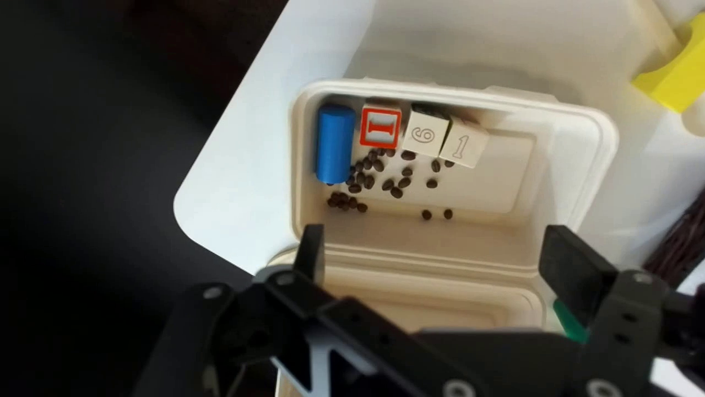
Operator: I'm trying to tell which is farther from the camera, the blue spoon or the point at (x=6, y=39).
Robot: not in view
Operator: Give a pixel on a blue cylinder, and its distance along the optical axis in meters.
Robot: (x=334, y=144), 0.323 m
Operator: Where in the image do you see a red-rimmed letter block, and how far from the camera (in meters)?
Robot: (x=380, y=126), 0.309 m
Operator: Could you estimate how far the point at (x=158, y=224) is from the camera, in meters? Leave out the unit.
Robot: 0.730
